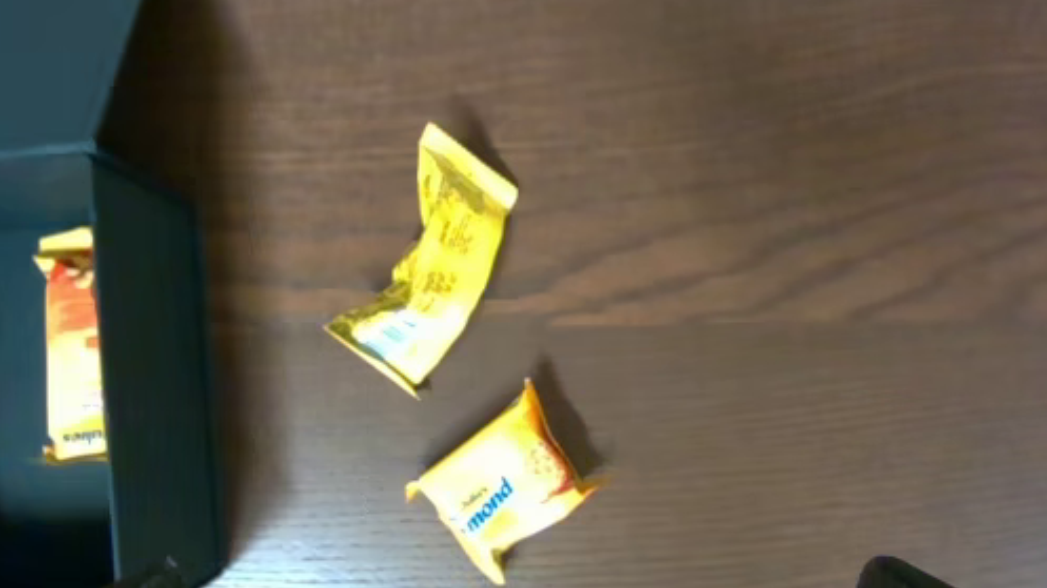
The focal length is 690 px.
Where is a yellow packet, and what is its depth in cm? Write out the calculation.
Location: (399, 331)
Endpoints: (376, 366), (479, 161)
Size in pixels = sqrt((479 - 376)^2 + (366 - 161)^2) = 229 px
Real size ≈ 10.5 cm
Depth = focal length * real size / size in pixels = 690 * 10.5 / 229 = 31.6 cm
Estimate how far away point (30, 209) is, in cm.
30.7
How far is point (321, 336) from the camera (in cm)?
33.0
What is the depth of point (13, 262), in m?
0.332
